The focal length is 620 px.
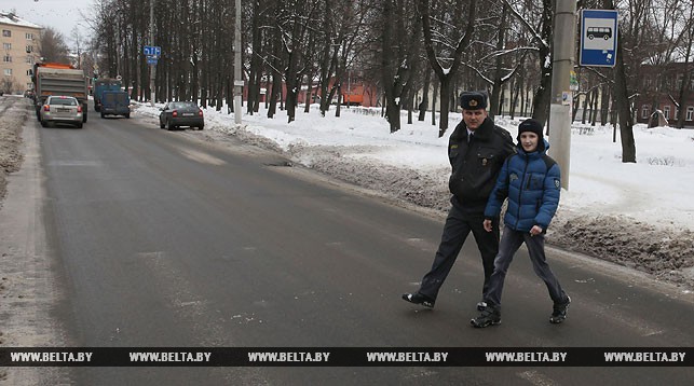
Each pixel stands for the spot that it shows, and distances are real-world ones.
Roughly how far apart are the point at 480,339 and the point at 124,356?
2.56 m

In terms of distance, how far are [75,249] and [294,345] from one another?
148 inches

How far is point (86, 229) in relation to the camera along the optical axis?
8000 millimetres

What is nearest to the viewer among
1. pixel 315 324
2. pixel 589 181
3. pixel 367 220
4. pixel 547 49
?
pixel 315 324

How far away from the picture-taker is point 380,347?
4406 mm

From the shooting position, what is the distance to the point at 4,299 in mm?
5254

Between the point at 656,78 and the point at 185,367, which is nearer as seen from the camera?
the point at 185,367

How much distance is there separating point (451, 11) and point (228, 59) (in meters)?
24.0

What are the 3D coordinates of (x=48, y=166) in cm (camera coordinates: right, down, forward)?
(-694, -61, 1430)

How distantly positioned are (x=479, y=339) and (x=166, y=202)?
266 inches

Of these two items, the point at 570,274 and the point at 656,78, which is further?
the point at 656,78

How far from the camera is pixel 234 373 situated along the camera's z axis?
3969 mm

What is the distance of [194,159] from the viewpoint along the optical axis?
17.0 meters

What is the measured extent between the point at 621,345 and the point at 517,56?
3079 centimetres

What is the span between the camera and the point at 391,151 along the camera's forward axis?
17.7 m

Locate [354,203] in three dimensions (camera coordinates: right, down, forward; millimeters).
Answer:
(133, 180, 10820)

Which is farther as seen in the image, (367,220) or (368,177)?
(368,177)

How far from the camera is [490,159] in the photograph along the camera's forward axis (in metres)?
4.96

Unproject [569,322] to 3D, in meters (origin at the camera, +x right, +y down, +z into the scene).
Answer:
(1.81, 1.06, 5.02)

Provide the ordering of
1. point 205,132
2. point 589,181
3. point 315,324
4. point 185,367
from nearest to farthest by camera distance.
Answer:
point 185,367 < point 315,324 < point 589,181 < point 205,132

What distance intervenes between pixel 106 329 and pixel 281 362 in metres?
1.47

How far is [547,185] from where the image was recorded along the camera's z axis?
4.72 m

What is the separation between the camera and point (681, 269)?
6582 millimetres
